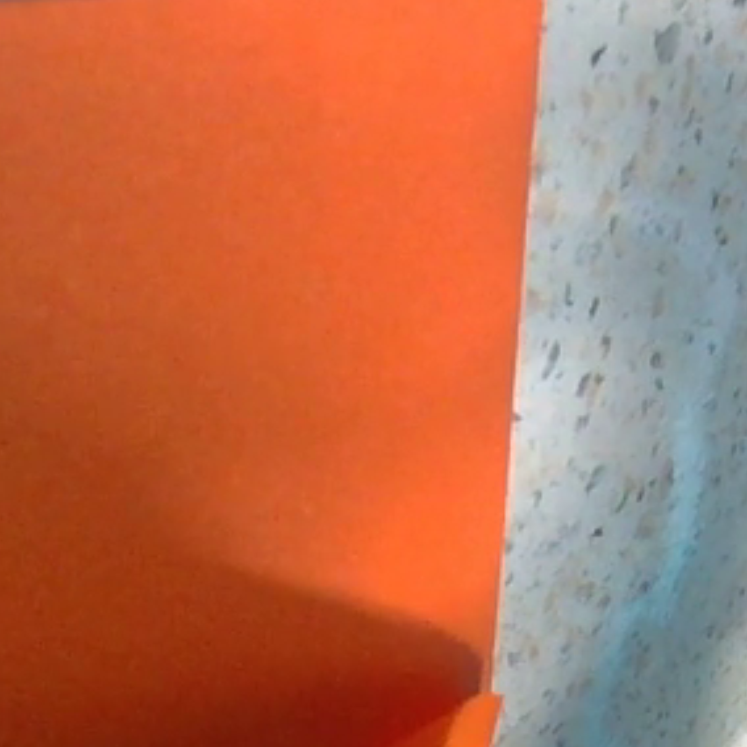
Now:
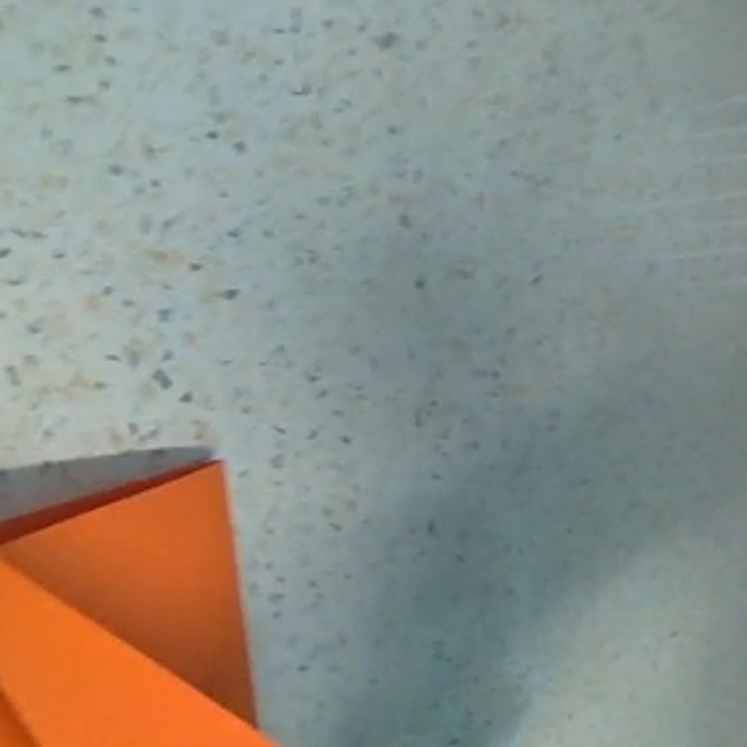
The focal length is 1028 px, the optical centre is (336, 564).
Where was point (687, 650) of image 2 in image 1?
out of view
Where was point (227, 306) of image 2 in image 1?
out of view
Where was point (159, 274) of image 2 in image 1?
out of view
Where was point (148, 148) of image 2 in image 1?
out of view
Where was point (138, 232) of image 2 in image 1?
out of view
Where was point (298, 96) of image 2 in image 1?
out of view
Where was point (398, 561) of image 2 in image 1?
out of view
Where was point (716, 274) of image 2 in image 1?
out of view
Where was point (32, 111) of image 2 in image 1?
out of view
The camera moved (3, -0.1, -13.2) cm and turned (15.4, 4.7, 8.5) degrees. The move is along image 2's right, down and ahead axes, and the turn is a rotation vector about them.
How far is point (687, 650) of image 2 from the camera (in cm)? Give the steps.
In image 1: out of view, so can't triangulate
Depth by eye ≈ 50.3 cm
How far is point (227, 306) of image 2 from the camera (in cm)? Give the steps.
In image 1: out of view, so can't triangulate
Depth by eye ≈ 22.0 cm
